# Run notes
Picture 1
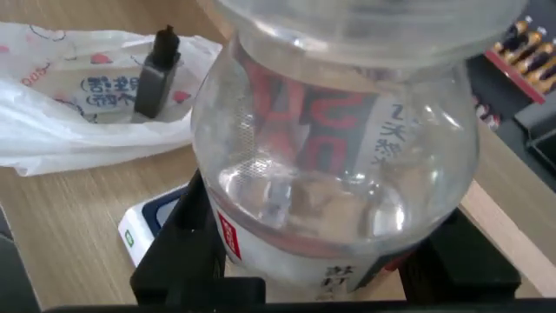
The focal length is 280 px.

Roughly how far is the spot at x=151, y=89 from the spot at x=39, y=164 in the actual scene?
16.3 centimeters.
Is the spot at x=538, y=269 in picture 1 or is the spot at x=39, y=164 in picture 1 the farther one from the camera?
The spot at x=39, y=164 in picture 1.
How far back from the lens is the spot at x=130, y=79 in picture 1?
46.2 centimeters.
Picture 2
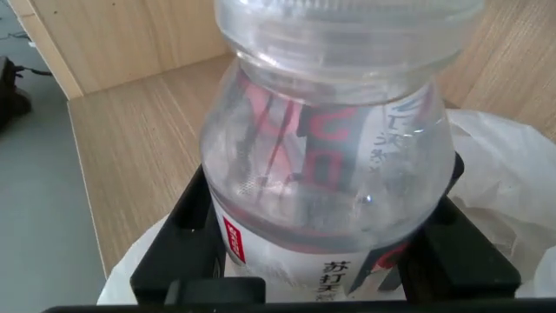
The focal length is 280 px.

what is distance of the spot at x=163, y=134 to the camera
34.4 centimeters.
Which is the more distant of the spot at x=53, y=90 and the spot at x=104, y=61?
The spot at x=53, y=90.
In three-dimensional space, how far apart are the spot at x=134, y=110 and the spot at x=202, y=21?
16.9 centimeters.
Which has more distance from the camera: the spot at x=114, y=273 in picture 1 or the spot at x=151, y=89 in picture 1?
The spot at x=151, y=89 in picture 1.
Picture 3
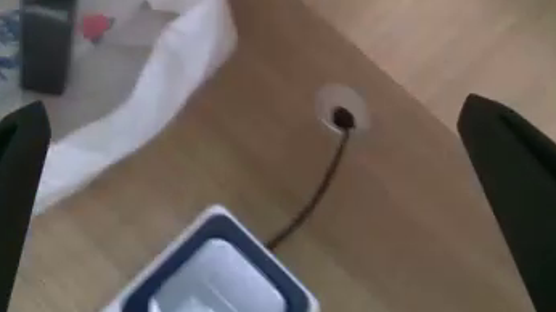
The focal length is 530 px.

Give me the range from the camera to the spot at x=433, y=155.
52.8 centimeters.
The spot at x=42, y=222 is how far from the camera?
34.7 centimeters.
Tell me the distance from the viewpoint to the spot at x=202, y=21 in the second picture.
42.4 centimeters.
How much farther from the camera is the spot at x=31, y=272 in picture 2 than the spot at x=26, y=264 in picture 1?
60.4 centimeters.
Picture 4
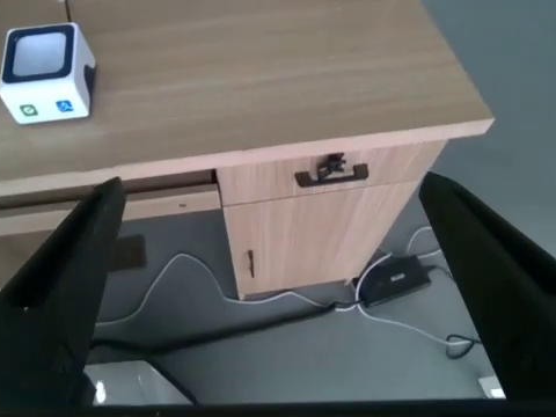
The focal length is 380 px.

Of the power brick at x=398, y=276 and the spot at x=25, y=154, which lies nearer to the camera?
The spot at x=25, y=154.
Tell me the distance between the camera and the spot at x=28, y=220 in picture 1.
29.6 centimeters.
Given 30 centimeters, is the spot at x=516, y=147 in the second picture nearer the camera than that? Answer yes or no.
Yes.
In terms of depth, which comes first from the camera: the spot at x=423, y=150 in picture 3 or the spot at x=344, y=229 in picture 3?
The spot at x=344, y=229 in picture 3.
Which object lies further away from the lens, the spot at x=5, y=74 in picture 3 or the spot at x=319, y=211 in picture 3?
The spot at x=319, y=211 in picture 3.
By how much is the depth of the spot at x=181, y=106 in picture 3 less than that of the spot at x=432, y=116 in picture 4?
8.4 centimeters.
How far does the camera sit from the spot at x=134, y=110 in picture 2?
37.6 centimeters.
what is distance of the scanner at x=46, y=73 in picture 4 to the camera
42.6 centimeters.
